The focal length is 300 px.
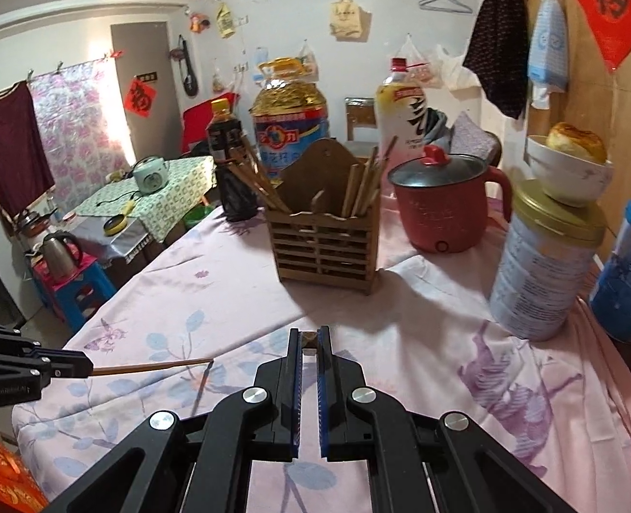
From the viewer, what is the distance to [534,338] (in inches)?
11.83

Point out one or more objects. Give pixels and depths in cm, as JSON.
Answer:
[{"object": "oil jug", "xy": [289, 117], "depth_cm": 56.1}, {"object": "red electric pot", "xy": [445, 209], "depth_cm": 40.4}, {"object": "slatted wooden utensil holder", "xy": [324, 252], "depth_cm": 40.2}, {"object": "tin", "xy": [547, 271], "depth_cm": 25.7}]

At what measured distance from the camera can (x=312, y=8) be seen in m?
1.914

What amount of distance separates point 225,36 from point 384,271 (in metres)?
3.038

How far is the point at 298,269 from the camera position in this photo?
43.3 centimetres

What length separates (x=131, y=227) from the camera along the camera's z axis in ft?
4.672

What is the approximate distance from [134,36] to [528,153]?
3.299 metres

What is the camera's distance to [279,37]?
7.116ft

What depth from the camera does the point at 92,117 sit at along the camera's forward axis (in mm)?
1784

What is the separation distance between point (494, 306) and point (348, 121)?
242.5cm

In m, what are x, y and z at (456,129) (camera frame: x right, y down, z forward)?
(0.615, -0.552, 1.107)

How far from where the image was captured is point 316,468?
0.222 m

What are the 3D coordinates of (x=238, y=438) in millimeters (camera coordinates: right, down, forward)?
(-19, 45, 61)

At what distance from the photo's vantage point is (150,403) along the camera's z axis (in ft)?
0.920

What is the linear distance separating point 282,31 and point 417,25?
3.893 ft

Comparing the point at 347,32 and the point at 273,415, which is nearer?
the point at 273,415

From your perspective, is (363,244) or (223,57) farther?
(223,57)

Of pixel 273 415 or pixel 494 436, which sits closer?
pixel 273 415
